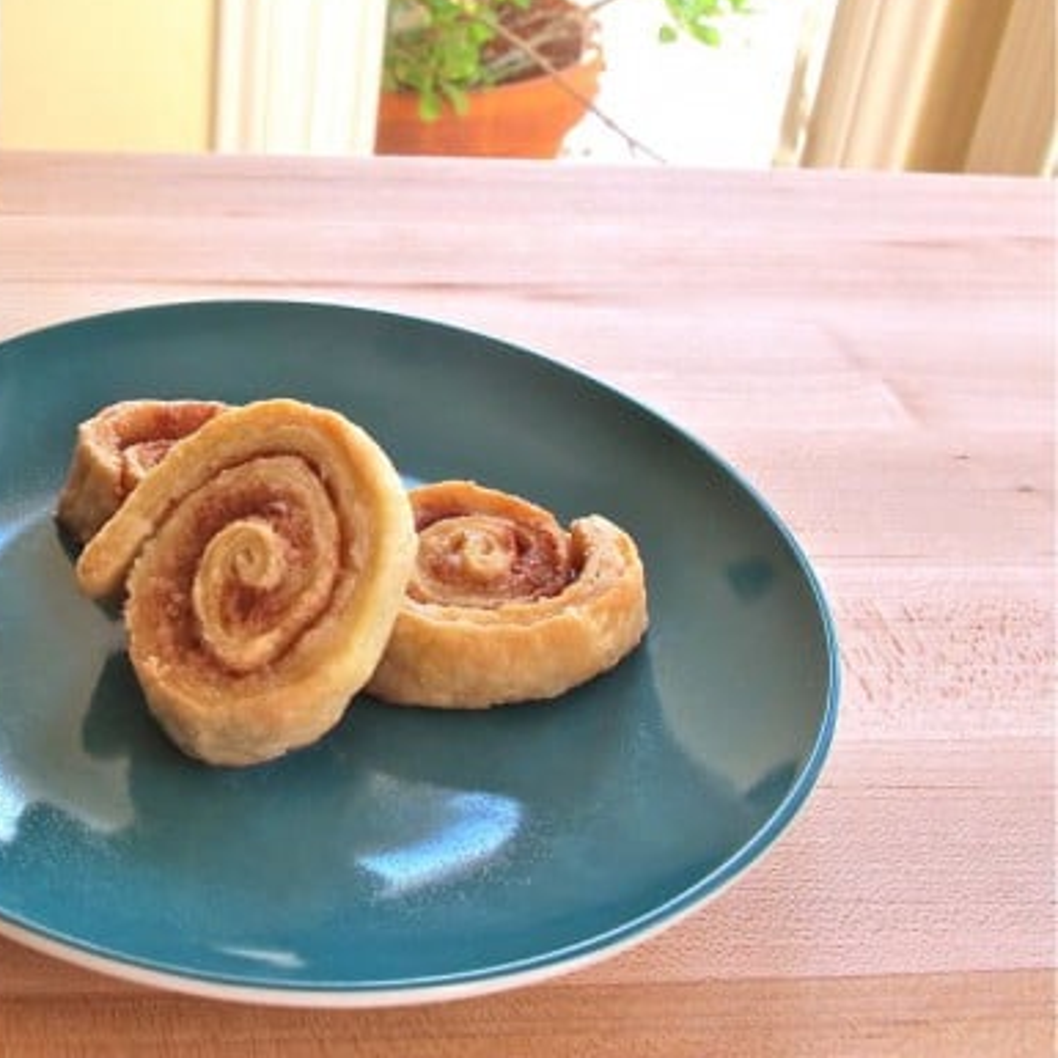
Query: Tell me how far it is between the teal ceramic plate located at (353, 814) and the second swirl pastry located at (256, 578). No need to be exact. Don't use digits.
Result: Four centimetres.
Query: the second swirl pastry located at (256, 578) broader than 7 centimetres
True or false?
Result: False.
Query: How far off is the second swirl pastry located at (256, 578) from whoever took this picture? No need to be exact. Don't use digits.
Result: Forty-three centimetres.
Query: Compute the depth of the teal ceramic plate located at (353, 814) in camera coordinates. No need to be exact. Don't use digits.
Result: Forty-two centimetres.
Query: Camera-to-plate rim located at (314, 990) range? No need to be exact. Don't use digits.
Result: Thirty-seven centimetres.
